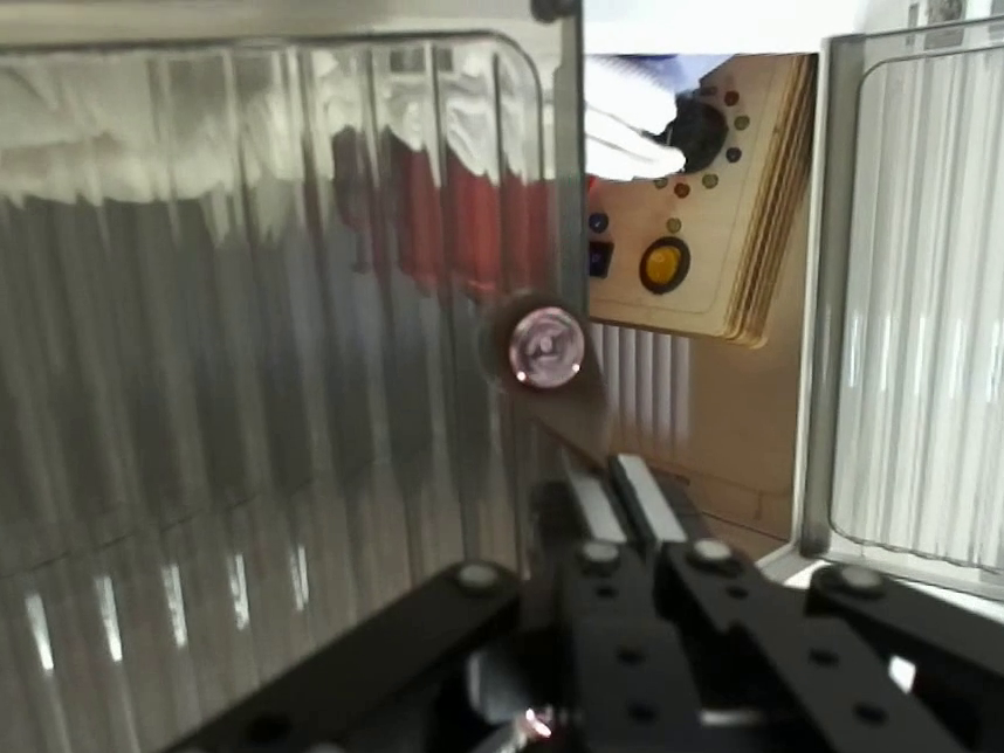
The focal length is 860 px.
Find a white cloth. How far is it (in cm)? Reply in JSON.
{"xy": [623, 121], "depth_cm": 28.9}
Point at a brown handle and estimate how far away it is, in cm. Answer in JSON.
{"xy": [572, 402], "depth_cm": 16.8}
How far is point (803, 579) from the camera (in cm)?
35.1
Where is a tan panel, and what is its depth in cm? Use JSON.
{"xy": [721, 235], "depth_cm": 32.5}
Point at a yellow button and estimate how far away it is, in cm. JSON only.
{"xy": [662, 268], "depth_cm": 34.2}
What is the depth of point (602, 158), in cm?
30.0
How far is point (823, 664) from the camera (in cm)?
9.7
